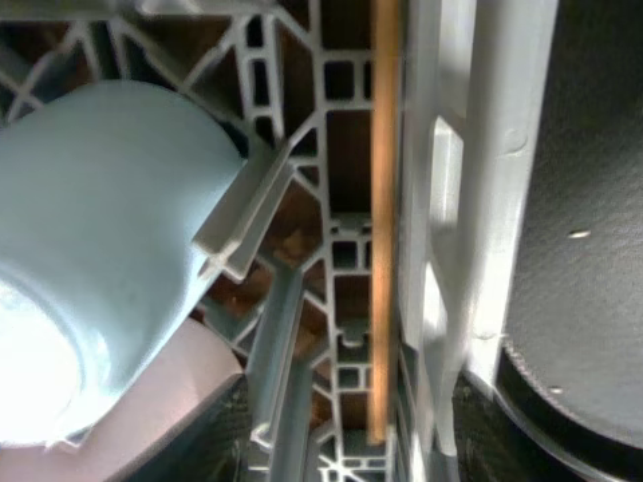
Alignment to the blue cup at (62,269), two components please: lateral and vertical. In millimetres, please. left by 55 and up by 31
